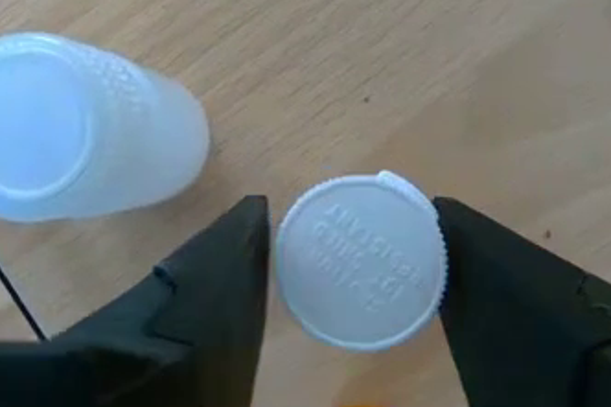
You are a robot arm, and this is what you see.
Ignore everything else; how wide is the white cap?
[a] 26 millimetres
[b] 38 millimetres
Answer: a
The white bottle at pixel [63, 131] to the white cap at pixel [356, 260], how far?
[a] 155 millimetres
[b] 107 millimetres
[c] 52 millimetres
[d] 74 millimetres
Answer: c
